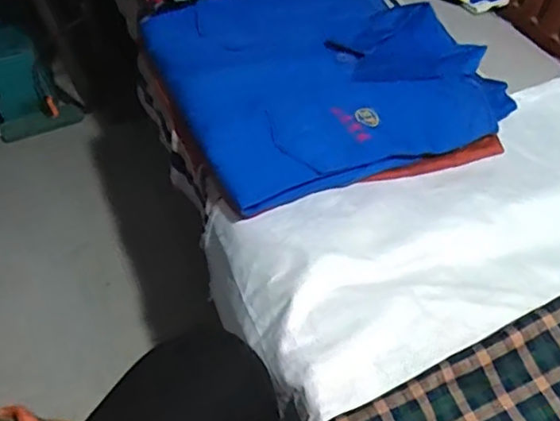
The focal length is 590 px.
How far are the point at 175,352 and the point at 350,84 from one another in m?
0.389

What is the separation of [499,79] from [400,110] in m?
0.135

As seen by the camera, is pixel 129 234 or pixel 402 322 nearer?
pixel 402 322

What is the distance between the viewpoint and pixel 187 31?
77.7 cm

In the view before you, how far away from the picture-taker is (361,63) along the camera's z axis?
2.383ft

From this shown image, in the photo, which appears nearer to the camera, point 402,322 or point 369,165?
point 402,322

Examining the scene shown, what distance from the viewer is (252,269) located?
1.793 ft

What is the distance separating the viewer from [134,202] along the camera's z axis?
1265 millimetres

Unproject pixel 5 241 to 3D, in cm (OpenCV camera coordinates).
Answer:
(-57.8, 6.5, 124.5)

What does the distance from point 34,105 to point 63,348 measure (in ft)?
1.759

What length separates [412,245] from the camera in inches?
21.63

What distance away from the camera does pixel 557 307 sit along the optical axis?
1.458 feet

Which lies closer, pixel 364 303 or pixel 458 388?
pixel 458 388

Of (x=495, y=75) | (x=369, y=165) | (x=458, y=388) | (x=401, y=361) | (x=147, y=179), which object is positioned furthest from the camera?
(x=147, y=179)

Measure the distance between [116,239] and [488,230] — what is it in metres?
0.915

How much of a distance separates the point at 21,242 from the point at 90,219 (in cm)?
15.1

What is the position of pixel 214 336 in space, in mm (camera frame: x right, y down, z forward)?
(-49, 96, 445)

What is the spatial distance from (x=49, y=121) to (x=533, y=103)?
98.8 centimetres

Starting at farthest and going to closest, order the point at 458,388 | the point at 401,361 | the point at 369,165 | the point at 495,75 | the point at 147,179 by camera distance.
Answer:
the point at 147,179, the point at 495,75, the point at 369,165, the point at 401,361, the point at 458,388

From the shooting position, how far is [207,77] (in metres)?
0.717

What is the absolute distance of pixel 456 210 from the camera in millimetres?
573

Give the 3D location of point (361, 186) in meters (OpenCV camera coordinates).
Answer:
(0.083, -0.024, 0.600)

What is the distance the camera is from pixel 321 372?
1.543 ft
